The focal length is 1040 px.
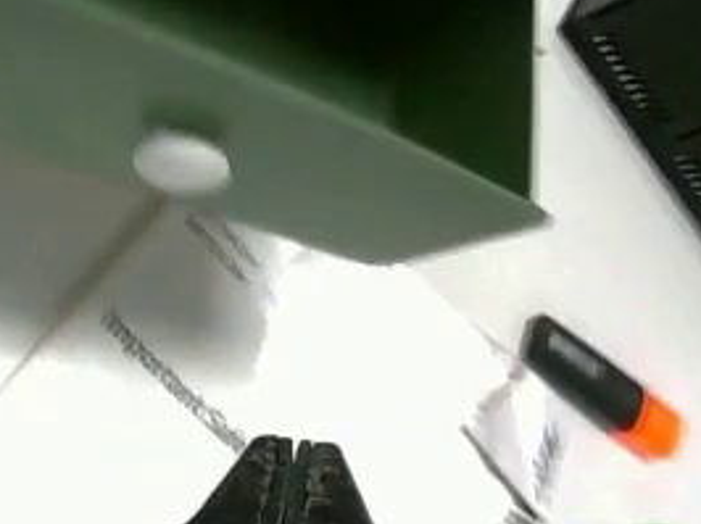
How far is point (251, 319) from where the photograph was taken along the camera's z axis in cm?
36.8

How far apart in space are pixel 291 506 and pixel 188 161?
0.133 m

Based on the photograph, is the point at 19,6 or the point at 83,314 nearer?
the point at 19,6

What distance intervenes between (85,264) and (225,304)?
52mm

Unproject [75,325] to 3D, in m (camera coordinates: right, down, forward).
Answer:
(-0.088, 0.020, 0.328)

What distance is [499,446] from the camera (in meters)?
0.384

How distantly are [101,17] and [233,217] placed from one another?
92 millimetres

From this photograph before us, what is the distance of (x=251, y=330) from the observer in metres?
0.367

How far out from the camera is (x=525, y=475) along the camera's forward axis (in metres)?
0.383

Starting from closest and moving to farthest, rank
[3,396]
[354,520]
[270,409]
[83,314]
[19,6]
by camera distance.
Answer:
1. [354,520]
2. [19,6]
3. [3,396]
4. [83,314]
5. [270,409]

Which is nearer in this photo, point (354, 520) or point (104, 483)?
point (354, 520)

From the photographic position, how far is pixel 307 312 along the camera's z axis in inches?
15.06

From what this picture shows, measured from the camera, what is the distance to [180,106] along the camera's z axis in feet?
0.719

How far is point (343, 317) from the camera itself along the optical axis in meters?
0.389

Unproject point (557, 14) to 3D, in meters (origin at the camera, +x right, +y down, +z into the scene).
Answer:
(0.106, -0.126, 0.545)

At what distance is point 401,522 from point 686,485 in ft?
0.746

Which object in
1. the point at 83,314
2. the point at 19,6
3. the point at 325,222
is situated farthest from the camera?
the point at 83,314

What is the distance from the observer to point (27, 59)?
20.4 cm

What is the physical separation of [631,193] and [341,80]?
27.9 centimetres

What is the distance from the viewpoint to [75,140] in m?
0.235

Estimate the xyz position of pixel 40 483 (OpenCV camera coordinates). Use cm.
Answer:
(-9.4, 6.7, 30.9)

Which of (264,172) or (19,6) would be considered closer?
(19,6)
